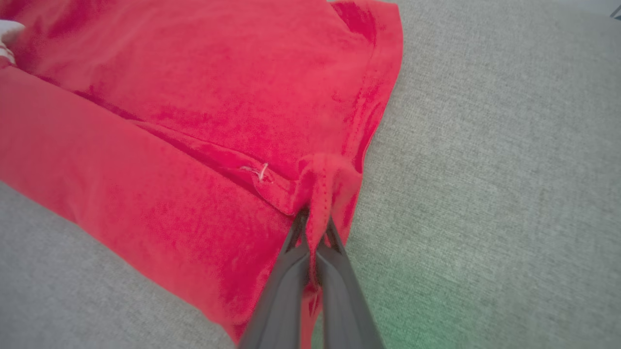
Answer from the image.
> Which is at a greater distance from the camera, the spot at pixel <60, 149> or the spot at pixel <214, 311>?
the spot at pixel <60, 149>
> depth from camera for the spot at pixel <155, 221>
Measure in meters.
approximately 0.115 metres
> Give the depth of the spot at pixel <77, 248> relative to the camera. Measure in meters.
approximately 0.127 metres
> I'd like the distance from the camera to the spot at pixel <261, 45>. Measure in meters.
approximately 0.143 metres
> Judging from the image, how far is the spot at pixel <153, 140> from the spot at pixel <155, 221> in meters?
approximately 0.043 metres
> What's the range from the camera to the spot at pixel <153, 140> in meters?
approximately 0.126 metres
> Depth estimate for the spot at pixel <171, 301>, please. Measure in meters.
approximately 0.113 metres
